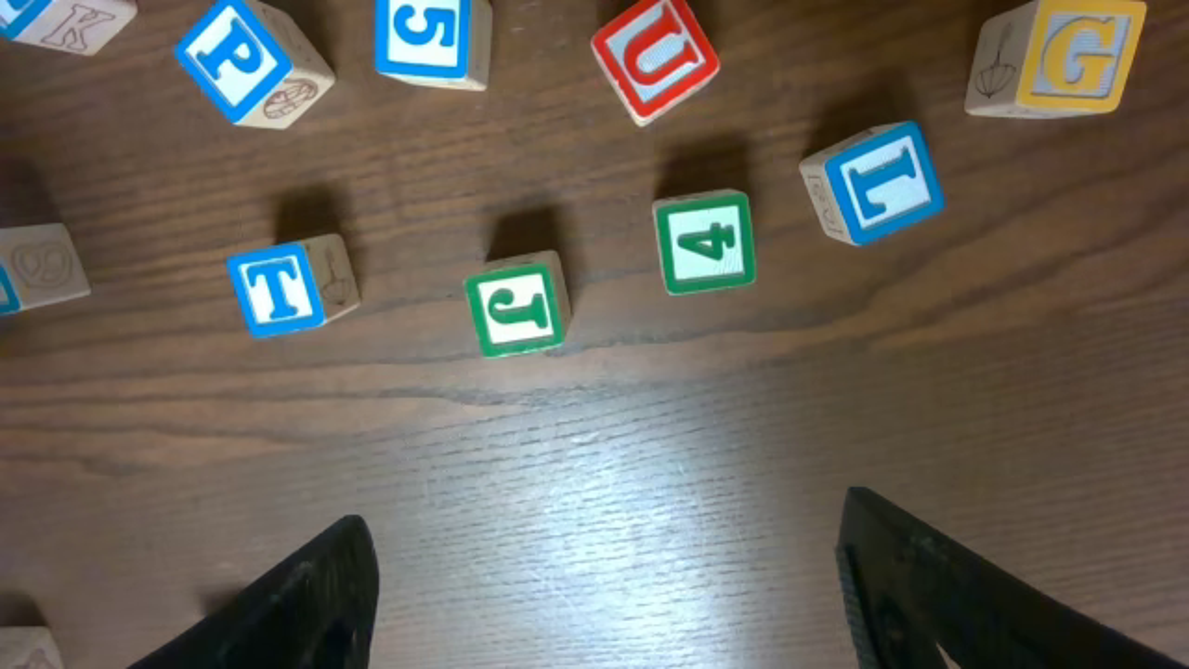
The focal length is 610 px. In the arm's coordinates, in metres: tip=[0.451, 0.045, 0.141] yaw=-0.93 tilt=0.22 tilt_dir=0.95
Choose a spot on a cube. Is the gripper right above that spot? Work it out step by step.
Cube: pixel (874, 184)
Where the gripper would land: (616, 341)
Offset right in the image: about 0.081 m
Offset up in the image: about 0.060 m
Image right, in the arm's axes = (cos(yaw), sin(yaw)) = (cos(-0.93), sin(-0.93)) = (0.598, -0.802)
Image up, in the arm's axes = (-sin(yaw), cos(yaw)) = (0.802, 0.598)
Move = offset right * image right + offset up * image up = 0.081 * (0.598, -0.802) + 0.060 * (0.802, 0.598) = (0.097, -0.029) m
Target = tip + move = (0.451, 0.045) + (0.097, -0.029) = (0.548, 0.016) m
Distance to move = sqrt(0.097^2 + (-0.029)^2) = 0.101 m
Lined up (within 0.02 m)? 0.101 >= 0.02, so no
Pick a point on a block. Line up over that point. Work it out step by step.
Block: pixel (1054, 54)
Where the gripper would land: (616, 341)
Offset right in the image: about 0.128 m
Offset up in the image: about 0.097 m
Image right, in the arm's axes = (cos(yaw), sin(yaw)) = (cos(-0.93), sin(-0.93)) = (0.598, -0.802)
Image up, in the arm's axes = (-sin(yaw), cos(yaw)) = (0.802, 0.598)
Move = offset right * image right + offset up * image up = 0.128 * (0.598, -0.802) + 0.097 * (0.802, 0.598) = (0.154, -0.045) m
Target = tip + move = (0.451, 0.045) + (0.154, -0.045) = (0.605, 0.000) m
Distance to move = sqrt(0.154^2 + (-0.045)^2) = 0.160 m
Lined up before the move (within 0.02 m)? 0.160 >= 0.02, so no
